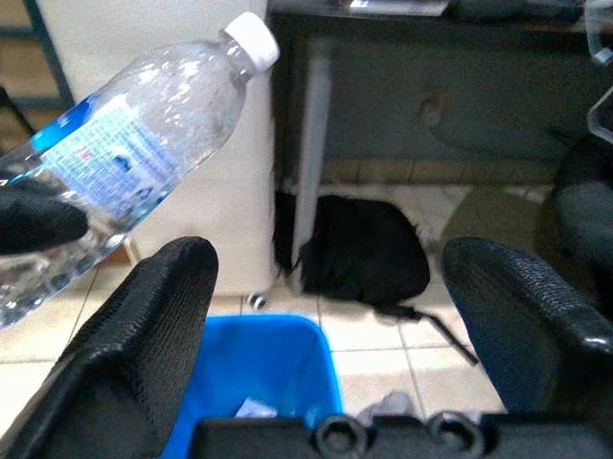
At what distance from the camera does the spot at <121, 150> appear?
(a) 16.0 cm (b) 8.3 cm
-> a
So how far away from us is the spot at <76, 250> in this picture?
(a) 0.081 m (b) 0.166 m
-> b
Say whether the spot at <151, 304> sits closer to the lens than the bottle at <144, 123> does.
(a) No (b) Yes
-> b
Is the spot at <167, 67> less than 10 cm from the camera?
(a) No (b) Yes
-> a
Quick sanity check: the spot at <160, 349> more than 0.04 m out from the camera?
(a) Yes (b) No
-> a
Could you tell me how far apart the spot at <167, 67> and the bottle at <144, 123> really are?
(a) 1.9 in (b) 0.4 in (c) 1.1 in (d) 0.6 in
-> c
